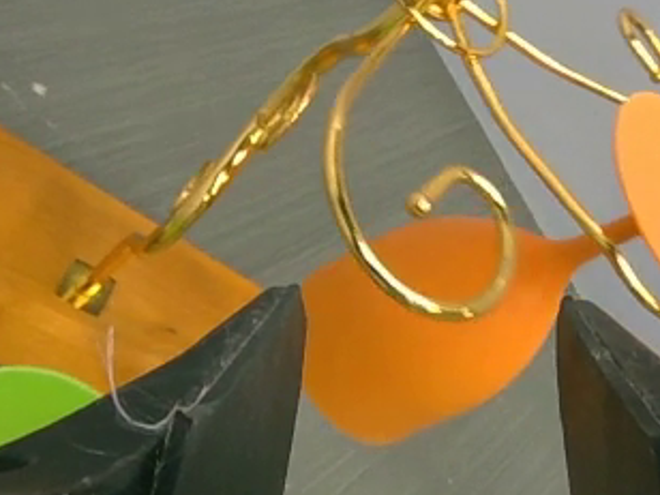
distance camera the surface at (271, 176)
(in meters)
0.608 m
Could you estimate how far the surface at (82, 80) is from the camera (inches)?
21.6 in
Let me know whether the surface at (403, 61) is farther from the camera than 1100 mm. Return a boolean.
false
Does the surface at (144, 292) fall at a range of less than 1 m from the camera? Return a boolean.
true
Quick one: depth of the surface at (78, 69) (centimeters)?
55.0 cm
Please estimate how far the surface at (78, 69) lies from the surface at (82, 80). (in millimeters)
8 mm
